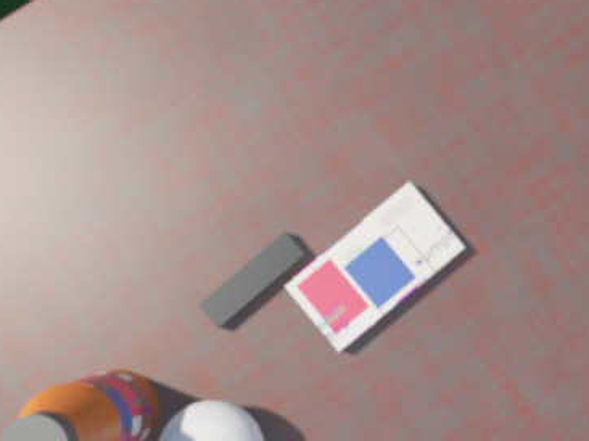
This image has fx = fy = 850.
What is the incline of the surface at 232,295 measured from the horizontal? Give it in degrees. 0
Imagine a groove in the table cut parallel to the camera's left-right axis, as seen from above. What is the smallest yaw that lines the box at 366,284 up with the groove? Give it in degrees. 39
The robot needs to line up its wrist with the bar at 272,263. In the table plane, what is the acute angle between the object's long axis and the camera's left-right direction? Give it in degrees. 40
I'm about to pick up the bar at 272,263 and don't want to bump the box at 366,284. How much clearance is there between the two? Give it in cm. 0.6
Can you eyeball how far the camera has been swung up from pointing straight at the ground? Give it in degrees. 7
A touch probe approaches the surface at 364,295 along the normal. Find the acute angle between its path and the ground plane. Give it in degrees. 90
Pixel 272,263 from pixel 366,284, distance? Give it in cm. 5.4
